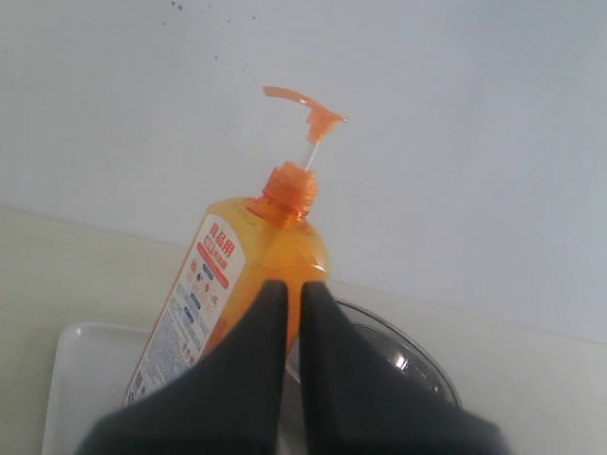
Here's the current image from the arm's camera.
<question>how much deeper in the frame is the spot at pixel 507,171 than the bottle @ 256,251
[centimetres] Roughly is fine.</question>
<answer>53 cm</answer>
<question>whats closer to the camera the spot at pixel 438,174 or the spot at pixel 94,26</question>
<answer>The spot at pixel 94,26</answer>
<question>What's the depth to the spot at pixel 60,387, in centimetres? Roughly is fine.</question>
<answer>39 cm</answer>
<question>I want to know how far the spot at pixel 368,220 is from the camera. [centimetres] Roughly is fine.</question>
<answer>79 cm</answer>
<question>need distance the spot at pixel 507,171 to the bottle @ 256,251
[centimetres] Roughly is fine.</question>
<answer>66 cm</answer>
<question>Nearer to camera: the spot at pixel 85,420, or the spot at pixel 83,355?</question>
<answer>The spot at pixel 85,420</answer>
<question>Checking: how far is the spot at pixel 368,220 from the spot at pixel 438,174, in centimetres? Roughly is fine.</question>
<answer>14 cm</answer>
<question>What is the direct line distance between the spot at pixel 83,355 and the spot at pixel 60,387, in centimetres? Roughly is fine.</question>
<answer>4 cm</answer>
